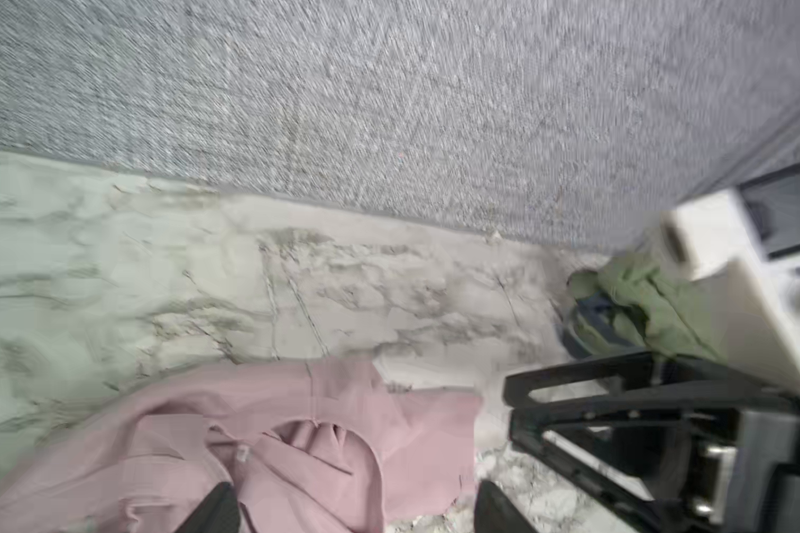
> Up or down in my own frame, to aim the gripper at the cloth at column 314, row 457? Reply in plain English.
Shift down.
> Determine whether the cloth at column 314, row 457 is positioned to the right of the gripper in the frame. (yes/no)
No
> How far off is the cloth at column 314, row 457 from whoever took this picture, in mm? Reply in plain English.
The cloth at column 314, row 457 sits 295 millimetres from the camera.
